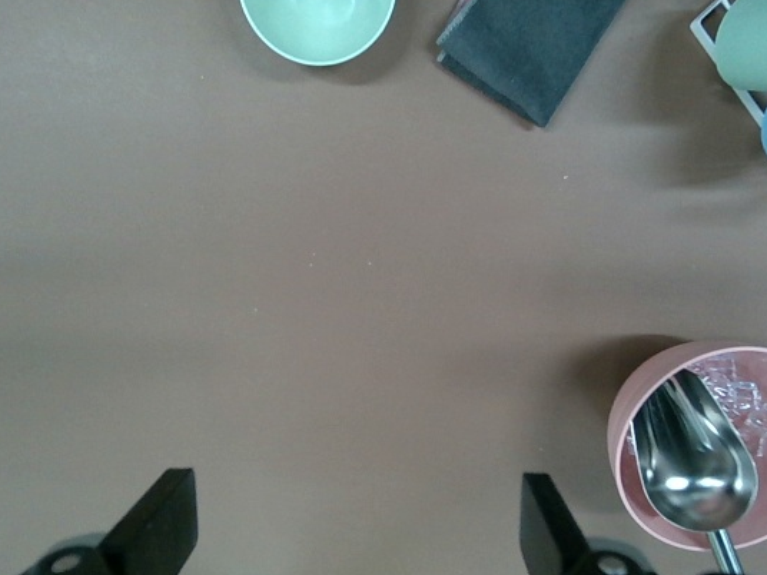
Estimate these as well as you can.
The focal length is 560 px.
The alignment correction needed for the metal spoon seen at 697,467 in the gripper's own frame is 28.3 cm to the right and 14.4 cm down.
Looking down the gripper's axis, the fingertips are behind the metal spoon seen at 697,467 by 31.6 cm.
